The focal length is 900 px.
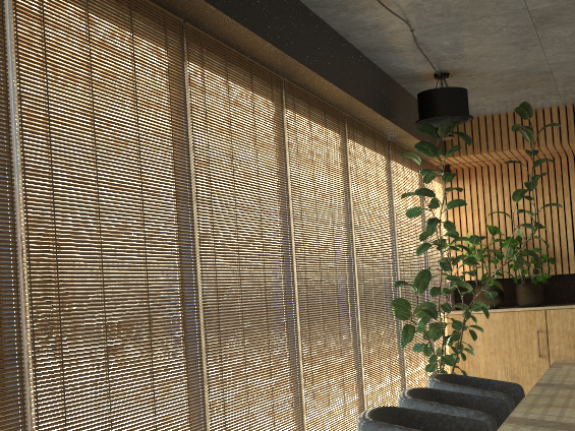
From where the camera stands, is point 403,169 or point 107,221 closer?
point 107,221

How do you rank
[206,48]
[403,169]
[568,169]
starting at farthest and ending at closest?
[568,169] → [403,169] → [206,48]

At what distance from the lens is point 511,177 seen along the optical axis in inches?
443

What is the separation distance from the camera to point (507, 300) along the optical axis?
11.4 meters

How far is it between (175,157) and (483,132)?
20.9 feet

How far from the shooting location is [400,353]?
875 centimetres

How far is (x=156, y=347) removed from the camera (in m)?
4.21

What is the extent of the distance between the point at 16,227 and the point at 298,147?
3.23 metres

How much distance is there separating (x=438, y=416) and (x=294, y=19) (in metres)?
2.61

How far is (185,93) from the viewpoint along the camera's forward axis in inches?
187

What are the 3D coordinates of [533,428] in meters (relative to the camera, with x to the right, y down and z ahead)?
(1.09, 0.95, 3.95)

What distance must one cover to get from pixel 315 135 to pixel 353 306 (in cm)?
146

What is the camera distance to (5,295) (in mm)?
3232

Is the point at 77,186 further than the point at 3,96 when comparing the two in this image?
Yes

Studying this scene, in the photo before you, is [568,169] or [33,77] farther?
[568,169]

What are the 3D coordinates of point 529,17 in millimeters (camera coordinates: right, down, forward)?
(1762, -1436, 6621)

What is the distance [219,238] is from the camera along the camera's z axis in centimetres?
498

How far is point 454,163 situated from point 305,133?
4913 mm

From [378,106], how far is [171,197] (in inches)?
138

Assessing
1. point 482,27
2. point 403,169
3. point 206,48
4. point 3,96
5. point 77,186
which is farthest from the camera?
point 403,169

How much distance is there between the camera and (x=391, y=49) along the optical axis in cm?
724

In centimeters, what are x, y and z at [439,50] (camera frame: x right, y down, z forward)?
(123, -133, 736)

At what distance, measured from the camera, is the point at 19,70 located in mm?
3449
